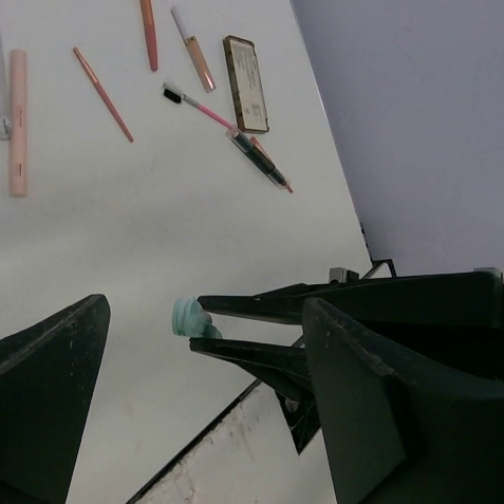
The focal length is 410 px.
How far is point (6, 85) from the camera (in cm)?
35.4
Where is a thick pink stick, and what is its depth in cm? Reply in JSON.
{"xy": [18, 124], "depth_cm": 35.2}
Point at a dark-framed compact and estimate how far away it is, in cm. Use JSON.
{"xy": [246, 69], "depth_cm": 56.0}
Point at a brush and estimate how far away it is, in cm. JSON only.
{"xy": [218, 119], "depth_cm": 52.5}
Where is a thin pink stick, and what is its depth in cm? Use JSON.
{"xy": [104, 94], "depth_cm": 41.6}
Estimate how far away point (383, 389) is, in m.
0.08
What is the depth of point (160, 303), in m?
0.44
